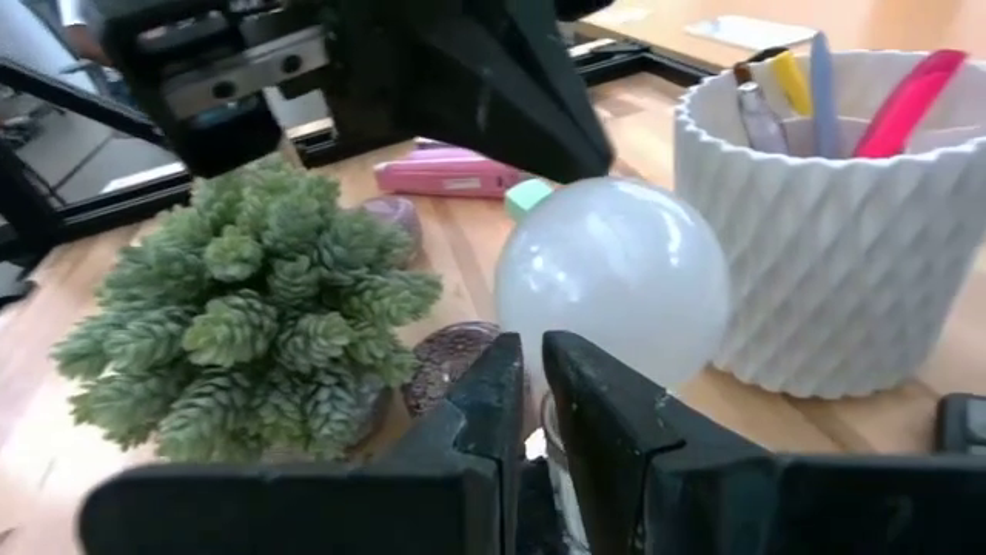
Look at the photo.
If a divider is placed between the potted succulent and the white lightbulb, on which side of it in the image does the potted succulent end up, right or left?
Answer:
left
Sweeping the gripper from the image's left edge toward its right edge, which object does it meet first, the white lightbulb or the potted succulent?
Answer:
the potted succulent
